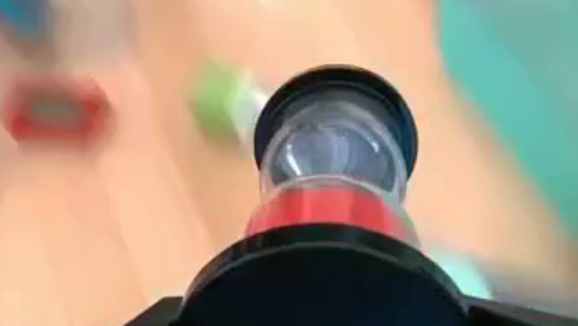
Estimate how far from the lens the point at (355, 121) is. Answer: 13.9 centimeters
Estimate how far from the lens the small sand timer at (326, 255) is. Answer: 8.3 centimeters
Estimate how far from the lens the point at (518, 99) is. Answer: 32.2 centimeters
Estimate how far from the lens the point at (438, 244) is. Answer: 33.5 centimeters
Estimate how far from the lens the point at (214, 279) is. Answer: 8.6 centimeters
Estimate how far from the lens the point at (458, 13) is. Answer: 34.3 centimeters
